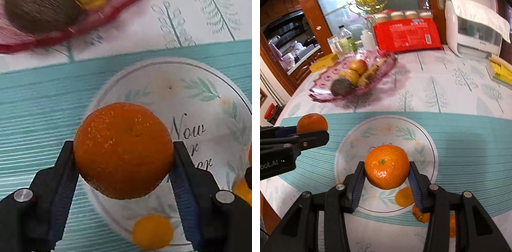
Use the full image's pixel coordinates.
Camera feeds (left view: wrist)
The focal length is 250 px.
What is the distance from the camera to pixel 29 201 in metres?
0.08

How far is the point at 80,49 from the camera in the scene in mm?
266

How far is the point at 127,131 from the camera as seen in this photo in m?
0.10

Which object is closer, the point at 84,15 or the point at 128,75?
the point at 84,15

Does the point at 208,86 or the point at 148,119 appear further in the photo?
the point at 208,86

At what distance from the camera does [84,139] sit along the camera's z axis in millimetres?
101

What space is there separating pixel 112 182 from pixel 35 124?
0.16m

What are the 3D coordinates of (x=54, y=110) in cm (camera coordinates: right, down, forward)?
(-7.1, -1.4, 24.5)

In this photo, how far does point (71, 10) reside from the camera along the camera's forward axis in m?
0.20

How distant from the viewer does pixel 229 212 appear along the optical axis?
0.07 metres

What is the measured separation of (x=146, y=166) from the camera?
0.10 m

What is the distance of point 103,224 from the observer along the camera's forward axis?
0.731ft

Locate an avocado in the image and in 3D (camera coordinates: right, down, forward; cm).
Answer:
(40, 6), at (-7.6, -10.3, 19.4)

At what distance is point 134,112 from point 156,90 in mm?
163

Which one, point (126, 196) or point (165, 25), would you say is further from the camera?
point (165, 25)

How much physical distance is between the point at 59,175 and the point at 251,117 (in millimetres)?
249

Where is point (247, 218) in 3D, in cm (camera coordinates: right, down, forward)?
(3.7, 3.0, 6.9)

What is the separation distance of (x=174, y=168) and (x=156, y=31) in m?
0.22
